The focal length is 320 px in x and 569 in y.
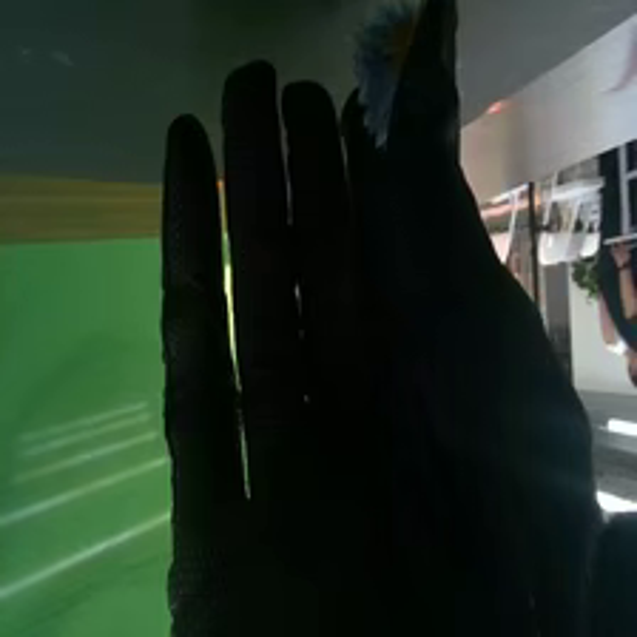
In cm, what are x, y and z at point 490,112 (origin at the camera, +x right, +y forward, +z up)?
(11.5, 21.8, 7.8)

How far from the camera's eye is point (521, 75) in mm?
186

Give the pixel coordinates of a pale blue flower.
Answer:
(376,63)

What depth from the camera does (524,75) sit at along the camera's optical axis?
0.610ft

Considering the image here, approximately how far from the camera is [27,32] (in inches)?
4.42

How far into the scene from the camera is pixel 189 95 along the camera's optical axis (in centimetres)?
15.2

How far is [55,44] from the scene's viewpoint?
4.62 inches

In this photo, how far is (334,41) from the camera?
5.42 inches

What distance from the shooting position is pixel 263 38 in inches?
5.16

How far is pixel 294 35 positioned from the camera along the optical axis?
0.435 ft
